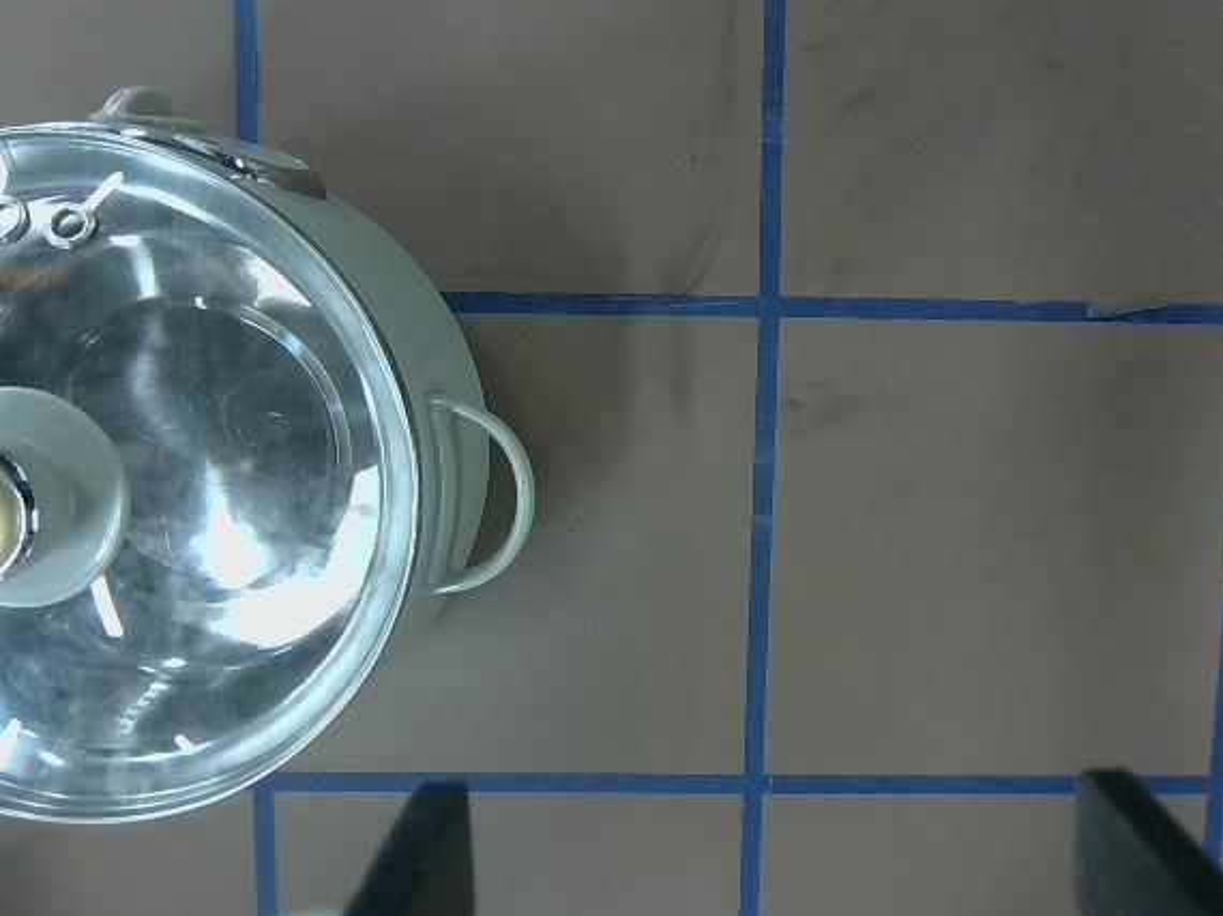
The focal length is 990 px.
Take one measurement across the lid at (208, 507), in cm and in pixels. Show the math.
True size ~ 22.6 cm
Opposite edges: (208, 157), (208, 799)
Size in the image = 799 - 157 = 642 px
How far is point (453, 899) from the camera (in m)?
0.124
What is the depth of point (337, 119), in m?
0.456
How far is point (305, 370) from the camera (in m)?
0.409
